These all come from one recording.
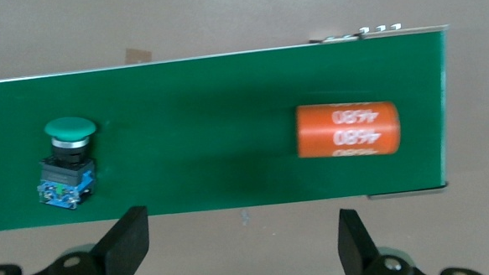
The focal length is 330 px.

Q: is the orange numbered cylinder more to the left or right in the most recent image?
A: right
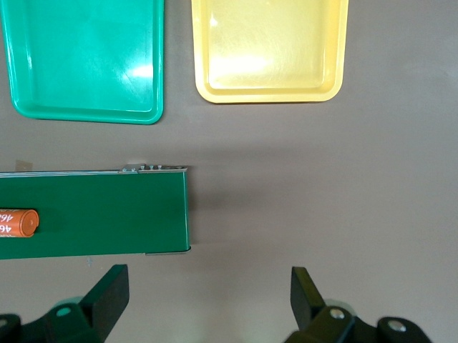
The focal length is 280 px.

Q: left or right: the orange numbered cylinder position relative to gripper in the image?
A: left
